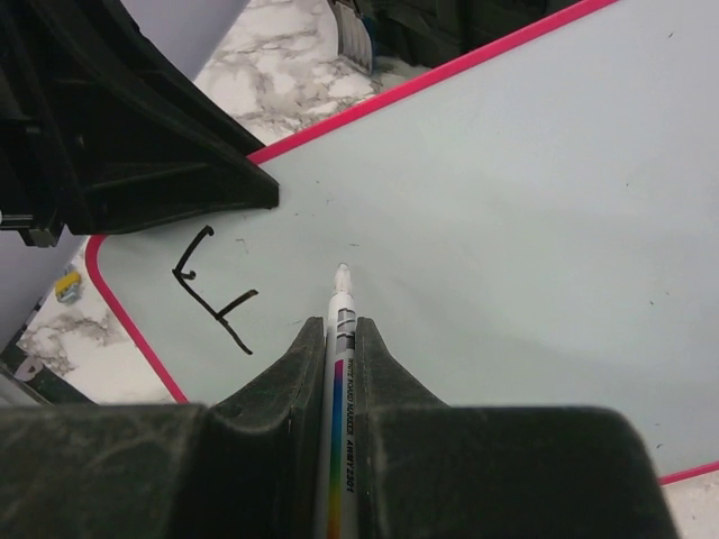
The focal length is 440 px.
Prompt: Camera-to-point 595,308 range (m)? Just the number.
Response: 0.230

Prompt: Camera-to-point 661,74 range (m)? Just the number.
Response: 0.187

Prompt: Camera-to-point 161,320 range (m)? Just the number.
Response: 0.232

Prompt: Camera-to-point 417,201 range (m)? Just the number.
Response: 0.208

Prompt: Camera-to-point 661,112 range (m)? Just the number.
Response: 0.193

